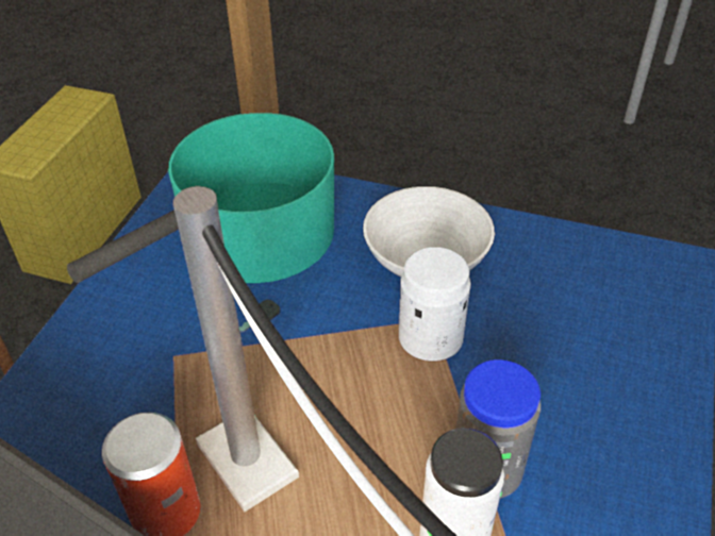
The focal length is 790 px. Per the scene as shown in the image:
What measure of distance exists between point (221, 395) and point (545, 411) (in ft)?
1.142

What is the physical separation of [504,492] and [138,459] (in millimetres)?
338

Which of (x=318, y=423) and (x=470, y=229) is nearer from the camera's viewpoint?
(x=318, y=423)

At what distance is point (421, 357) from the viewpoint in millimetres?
869

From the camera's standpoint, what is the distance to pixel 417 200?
1.021m

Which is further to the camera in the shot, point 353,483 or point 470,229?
point 470,229

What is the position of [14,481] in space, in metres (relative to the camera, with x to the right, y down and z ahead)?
(-0.265, 0.165, 0.602)

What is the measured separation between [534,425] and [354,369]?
0.784 ft

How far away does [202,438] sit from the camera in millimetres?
789

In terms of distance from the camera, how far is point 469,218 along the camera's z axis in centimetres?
100.2

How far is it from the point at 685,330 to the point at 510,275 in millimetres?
205

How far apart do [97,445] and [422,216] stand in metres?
0.484

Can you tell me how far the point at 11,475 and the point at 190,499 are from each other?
0.167 metres

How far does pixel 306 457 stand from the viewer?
79.0 centimetres

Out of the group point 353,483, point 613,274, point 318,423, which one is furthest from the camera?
point 613,274

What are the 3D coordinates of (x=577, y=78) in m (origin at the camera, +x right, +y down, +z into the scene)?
(0.686, -0.593, 2.493)

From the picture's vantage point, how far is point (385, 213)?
3.305 feet

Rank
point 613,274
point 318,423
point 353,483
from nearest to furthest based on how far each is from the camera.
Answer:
point 318,423 < point 353,483 < point 613,274

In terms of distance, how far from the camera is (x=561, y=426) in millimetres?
818

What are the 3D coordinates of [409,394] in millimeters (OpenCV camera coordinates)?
(55, 134, 844)

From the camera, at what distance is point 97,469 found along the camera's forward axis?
0.784 m

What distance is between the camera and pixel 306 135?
3.339 feet
